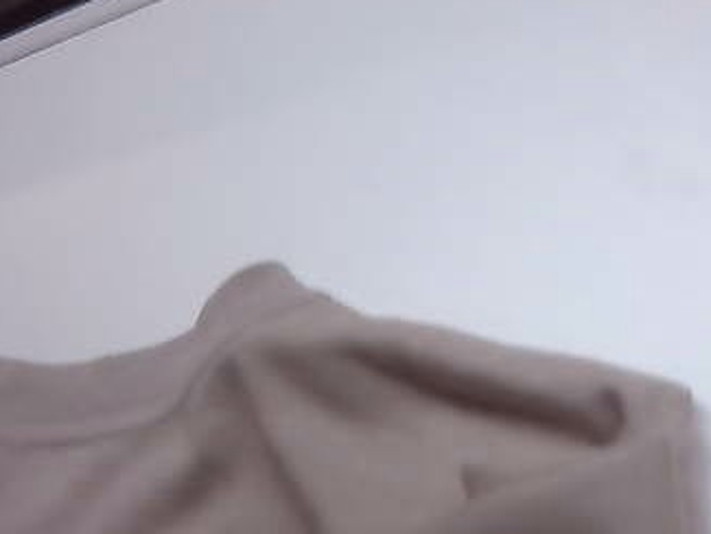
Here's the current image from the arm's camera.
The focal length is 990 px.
the spot at <226, 244> range from camera = 31.9 cm
farthest of the spot at <561, 530> and the spot at <132, 447> = the spot at <132, 447>
the spot at <510, 149> camera distance = 27.0 cm
greater camera distance (the spot at <90, 399>, the spot at <416, 222>) = the spot at <90, 399>
estimated depth of the spot at <329, 178> = 30.5 cm
